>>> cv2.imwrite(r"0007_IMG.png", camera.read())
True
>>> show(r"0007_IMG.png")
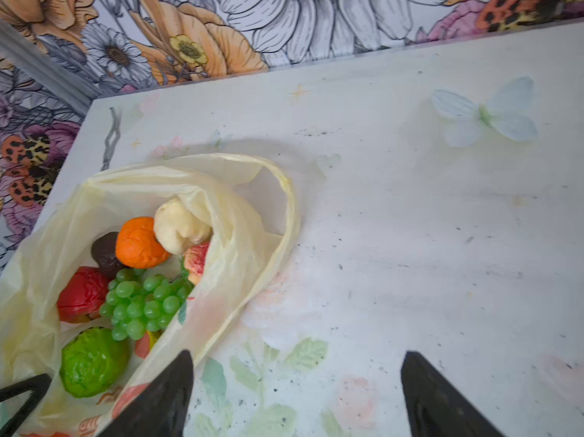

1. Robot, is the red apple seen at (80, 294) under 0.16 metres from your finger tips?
No
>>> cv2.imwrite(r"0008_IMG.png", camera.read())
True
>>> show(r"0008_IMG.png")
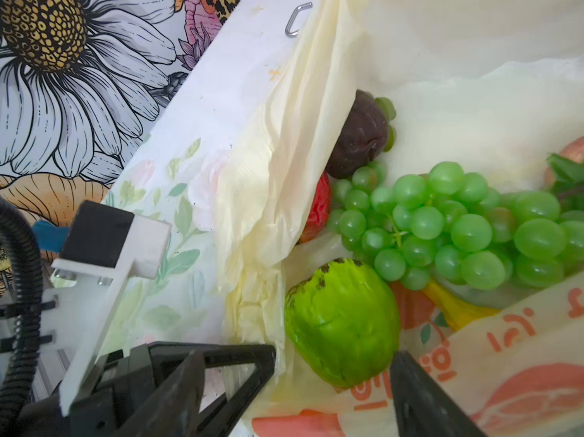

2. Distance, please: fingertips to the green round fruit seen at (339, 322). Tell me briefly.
0.056 metres away.
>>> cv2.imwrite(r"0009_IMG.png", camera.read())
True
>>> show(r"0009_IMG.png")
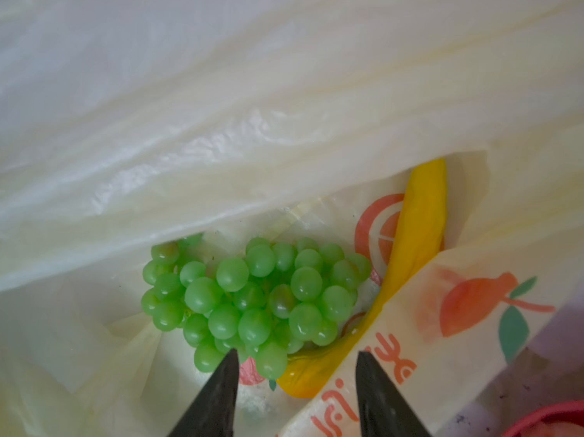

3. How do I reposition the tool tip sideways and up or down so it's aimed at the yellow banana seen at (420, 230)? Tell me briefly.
Jog 0.079 metres to the right and 0.007 metres up.
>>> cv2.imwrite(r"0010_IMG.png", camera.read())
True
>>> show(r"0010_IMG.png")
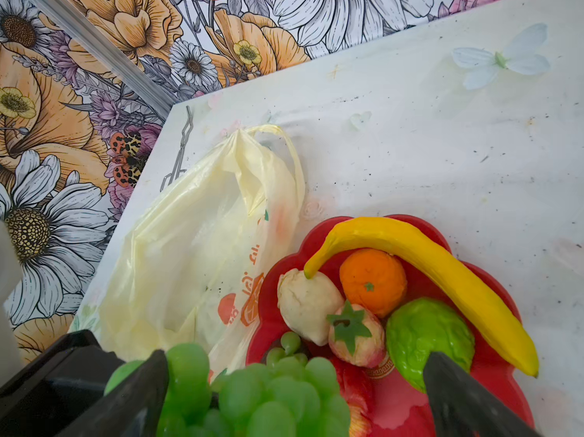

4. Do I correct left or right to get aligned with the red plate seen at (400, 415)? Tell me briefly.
right
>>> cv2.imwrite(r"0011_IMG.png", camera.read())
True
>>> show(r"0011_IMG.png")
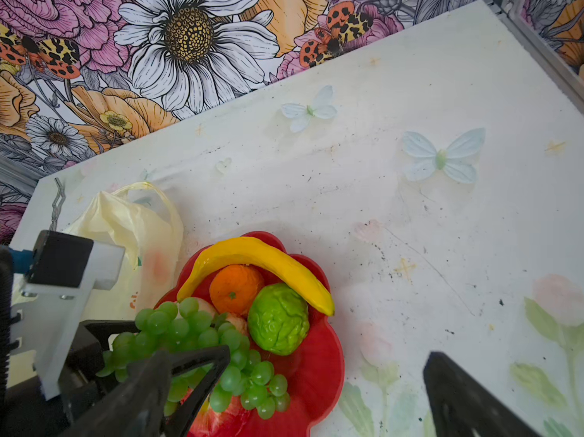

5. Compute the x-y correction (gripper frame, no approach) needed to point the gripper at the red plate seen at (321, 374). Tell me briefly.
Roughly 0.027 metres to the right and 0.164 metres down.
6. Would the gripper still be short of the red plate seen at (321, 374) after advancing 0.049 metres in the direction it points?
Yes
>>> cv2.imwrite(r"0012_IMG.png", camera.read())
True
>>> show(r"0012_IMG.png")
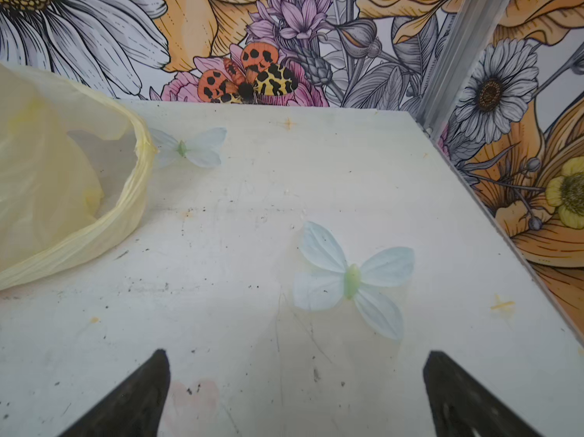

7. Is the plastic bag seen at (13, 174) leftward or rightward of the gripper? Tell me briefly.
Going by the photo, left.
